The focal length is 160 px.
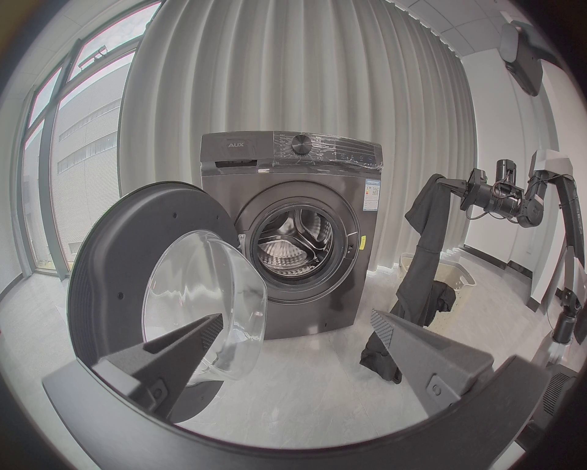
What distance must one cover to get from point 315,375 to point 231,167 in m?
0.794

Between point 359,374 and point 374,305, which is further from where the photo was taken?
point 374,305

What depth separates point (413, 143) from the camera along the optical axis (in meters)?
0.927

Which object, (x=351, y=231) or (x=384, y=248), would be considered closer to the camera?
(x=351, y=231)

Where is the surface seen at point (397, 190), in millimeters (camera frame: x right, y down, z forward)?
(797, -337, 1049)

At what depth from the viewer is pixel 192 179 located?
2.292 ft

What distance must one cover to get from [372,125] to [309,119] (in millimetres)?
435

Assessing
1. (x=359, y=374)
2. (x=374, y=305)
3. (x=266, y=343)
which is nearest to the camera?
(x=359, y=374)

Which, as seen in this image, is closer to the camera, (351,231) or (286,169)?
(286,169)

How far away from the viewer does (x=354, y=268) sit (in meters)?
0.595

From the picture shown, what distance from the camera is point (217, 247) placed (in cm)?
32.0

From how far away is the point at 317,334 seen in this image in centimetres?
69.7

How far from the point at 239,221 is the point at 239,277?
0.568 ft

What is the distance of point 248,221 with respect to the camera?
0.479m

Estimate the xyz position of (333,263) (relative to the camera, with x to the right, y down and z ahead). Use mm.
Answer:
(149, 107, 577)

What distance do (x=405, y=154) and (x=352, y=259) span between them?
38.83 inches

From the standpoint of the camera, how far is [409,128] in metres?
0.868

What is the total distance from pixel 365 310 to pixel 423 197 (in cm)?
74.9

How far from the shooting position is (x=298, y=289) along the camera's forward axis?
0.591m

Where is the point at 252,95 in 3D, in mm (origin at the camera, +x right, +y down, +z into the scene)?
(-216, -754, 675)

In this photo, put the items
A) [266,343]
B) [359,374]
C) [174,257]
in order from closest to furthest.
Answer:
[174,257] → [359,374] → [266,343]

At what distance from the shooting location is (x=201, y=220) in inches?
10.31

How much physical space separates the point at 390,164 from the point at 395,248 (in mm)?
668
